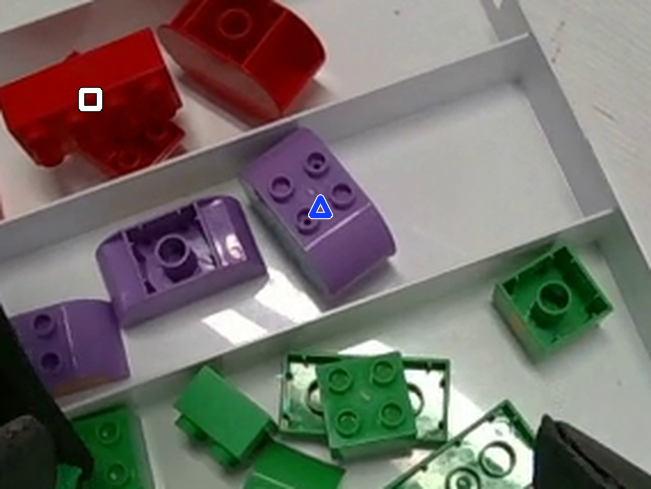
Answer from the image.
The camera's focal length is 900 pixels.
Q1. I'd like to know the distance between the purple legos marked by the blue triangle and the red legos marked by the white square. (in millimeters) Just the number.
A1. 94

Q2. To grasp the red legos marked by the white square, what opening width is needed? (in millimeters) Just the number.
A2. 61

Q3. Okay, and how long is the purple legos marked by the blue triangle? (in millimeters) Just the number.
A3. 62

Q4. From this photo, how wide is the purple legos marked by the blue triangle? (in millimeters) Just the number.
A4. 36

